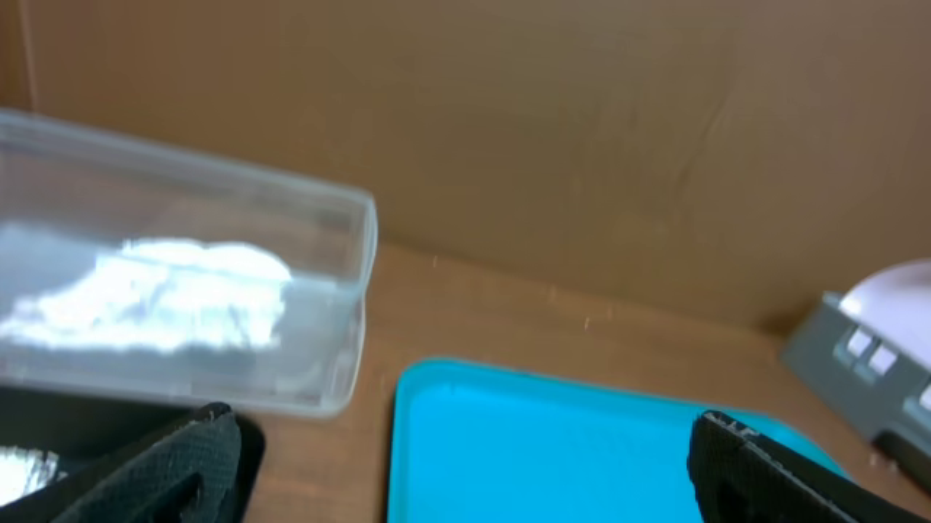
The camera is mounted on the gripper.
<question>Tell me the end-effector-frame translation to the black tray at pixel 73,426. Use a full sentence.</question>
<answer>Go 211 mm to the left, 117 mm down and 115 mm forward.</answer>
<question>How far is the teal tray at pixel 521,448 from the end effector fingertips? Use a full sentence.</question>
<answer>The distance from the fingertips to the teal tray at pixel 521,448 is 287 mm.</answer>
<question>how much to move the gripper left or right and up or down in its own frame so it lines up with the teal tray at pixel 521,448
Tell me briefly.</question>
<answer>Shift 41 mm to the right and 212 mm down.</answer>
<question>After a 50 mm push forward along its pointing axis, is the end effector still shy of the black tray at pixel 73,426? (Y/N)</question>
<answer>Y</answer>
